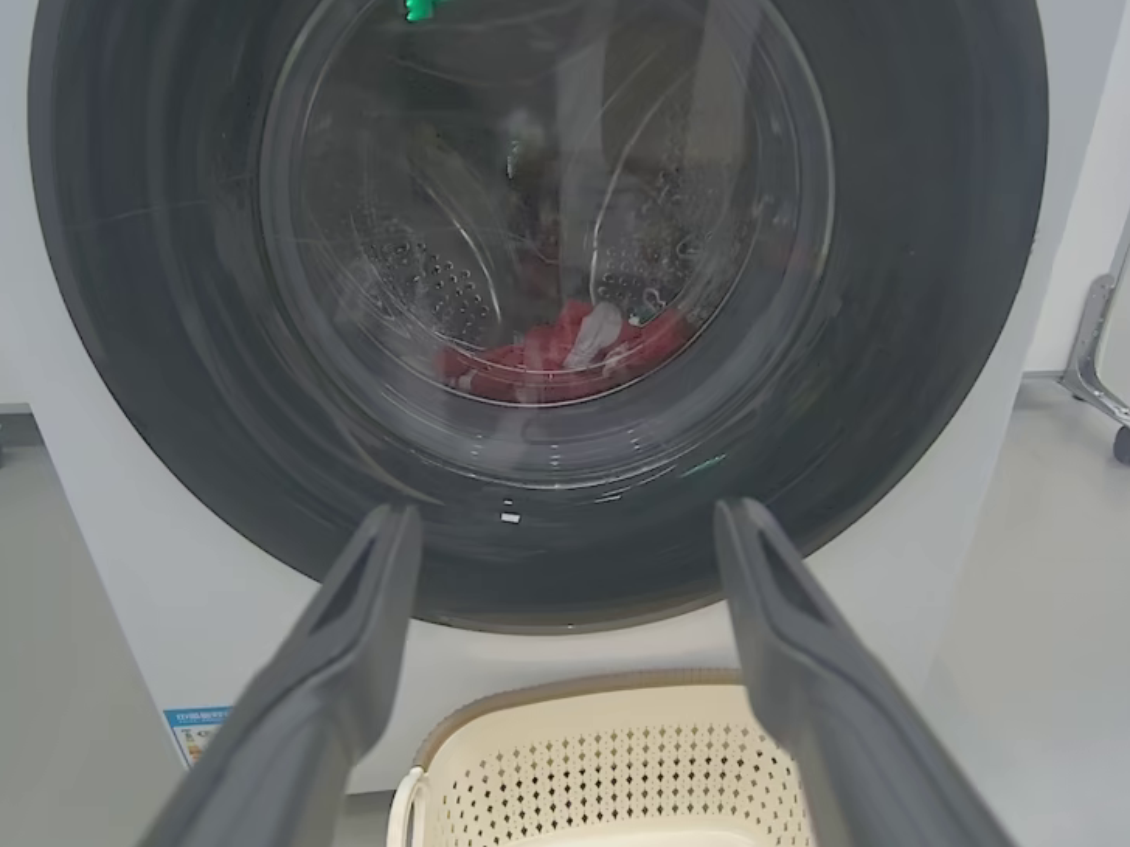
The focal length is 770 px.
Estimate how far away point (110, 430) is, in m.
0.401
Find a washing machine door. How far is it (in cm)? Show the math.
Position in the image: (152, 311)
Endpoints: (45, 240), (1031, 240)
Apparent size = 1031 - 45 = 986 px
Real size: about 44.2 cm
Depth = focal length * real size / apparent size = 770 * 44.2 / 986 = 34.5 cm
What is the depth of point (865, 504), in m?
0.411
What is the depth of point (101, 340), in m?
0.351
